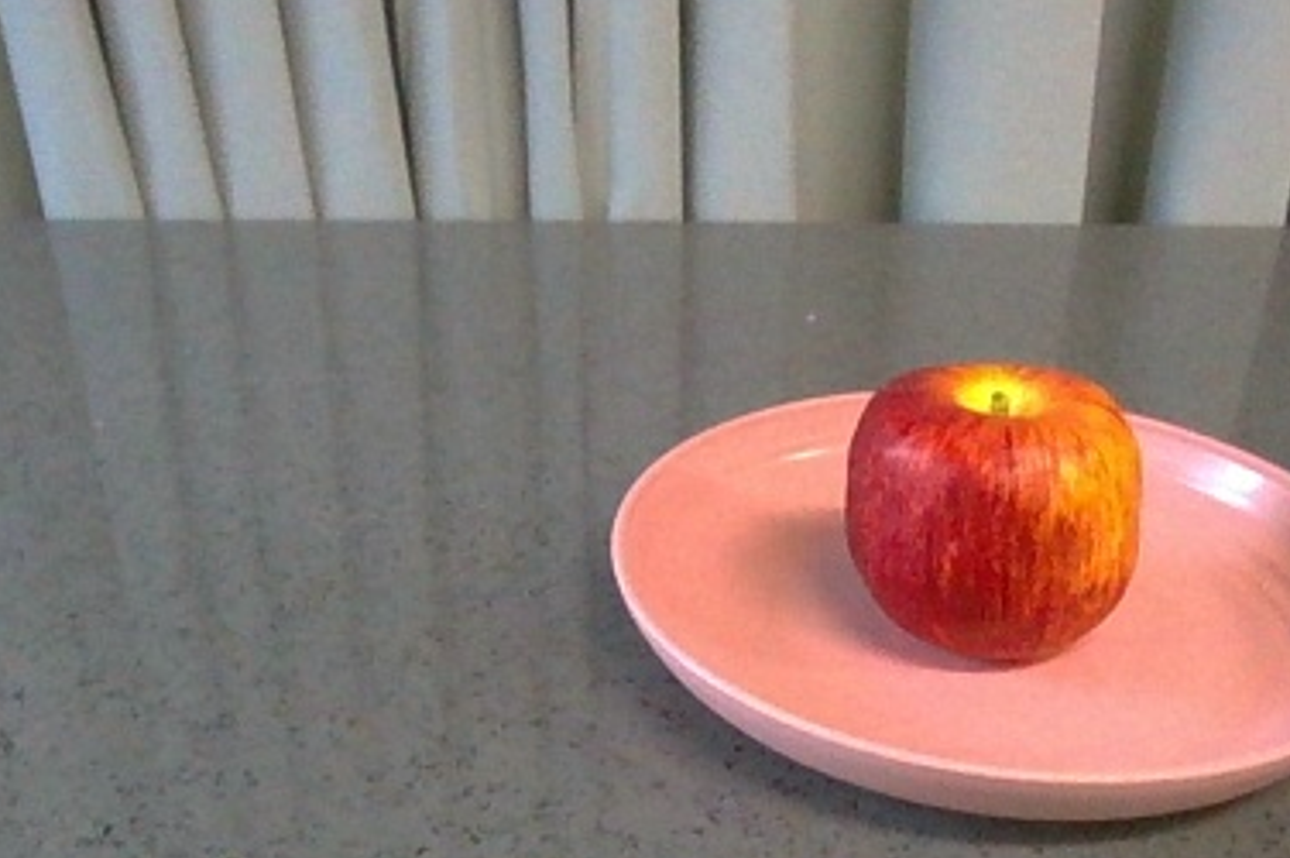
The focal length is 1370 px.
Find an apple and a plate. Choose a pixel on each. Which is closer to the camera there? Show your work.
Apple: pixel (993, 471), depth ≈ 29.5 cm
Plate: pixel (1260, 640), depth ≈ 33.7 cm
Depths: 29.5 < 33.7
Answer: apple
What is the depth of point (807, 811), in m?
0.29
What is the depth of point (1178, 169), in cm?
71.5
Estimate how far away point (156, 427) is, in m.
0.47
